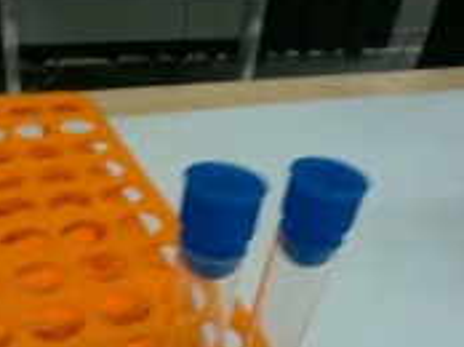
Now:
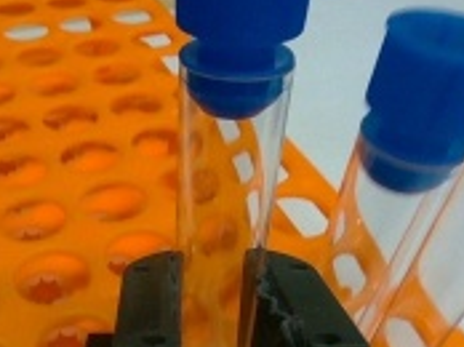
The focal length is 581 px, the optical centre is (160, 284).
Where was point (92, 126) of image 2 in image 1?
[30, 216]
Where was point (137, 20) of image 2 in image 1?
[81, 129]
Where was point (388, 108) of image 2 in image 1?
[192, 228]
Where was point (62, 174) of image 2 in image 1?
[1, 254]
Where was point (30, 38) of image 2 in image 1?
out of view
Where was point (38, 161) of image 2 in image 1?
out of view
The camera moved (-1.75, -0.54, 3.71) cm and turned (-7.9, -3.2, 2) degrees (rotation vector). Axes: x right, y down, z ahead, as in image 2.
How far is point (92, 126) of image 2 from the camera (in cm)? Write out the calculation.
Same point in image 1: (30, 216)
Lens distortion: small
Without the rotation = (30, 216) rotated by (7.9, 3.2, -2) degrees = (57, 138)
Parallax in x = 57 - 92 = -35 px
Pixels from centre = 57 - 160 = -103 px
Depth = (focal length * move right - pixels from centre * move ahead) / parallax = (581 * (-1.75) - (-103) * 3.71) / (-35) = (-1016.75 - (-382.13)) / (-35) = -634.62 / (-35) = 18.1 cm
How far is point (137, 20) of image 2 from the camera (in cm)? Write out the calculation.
Same point in image 1: (81, 129)
Lens distortion: small
Without the rotation = (81, 129) rotated by (7.9, 3.2, -2) degrees = (104, 43)
Parallax in x = 104 - 137 = -33 px
Pixels from centre = 104 - 160 = -56 px
Depth = (focal length * move right - pixels from centre * move ahead) / parallax = (581 * (-1.75) - (-56) * 3.71) / (-33) = (-1016.75 - (-207.76)) / (-33) = -808.99 / (-33) = 24.5 cm
